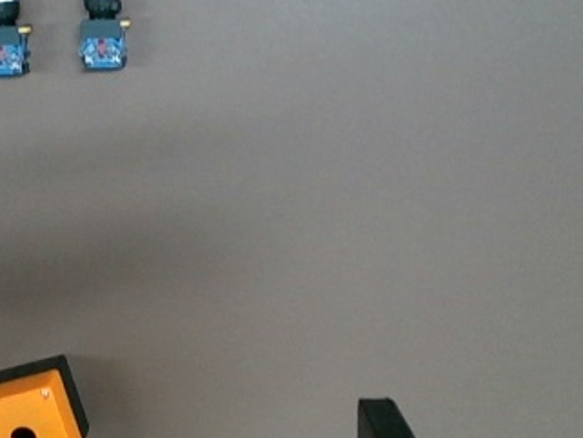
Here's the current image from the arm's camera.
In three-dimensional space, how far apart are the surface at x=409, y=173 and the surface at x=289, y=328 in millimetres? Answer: The 3D distance between the surface at x=409, y=173 and the surface at x=289, y=328 comes to 172 millimetres.
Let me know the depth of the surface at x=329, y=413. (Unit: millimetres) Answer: The surface at x=329, y=413 lies at roughly 670 millimetres from the camera.
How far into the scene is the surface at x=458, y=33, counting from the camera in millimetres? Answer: In camera coordinates, the surface at x=458, y=33 has a depth of 596 millimetres.
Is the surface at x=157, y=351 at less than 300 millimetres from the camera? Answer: No.
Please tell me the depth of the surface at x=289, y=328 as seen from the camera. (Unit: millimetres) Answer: The range from the camera to the surface at x=289, y=328 is 644 millimetres.
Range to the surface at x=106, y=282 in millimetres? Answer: From the lens, the surface at x=106, y=282 is about 615 millimetres away.
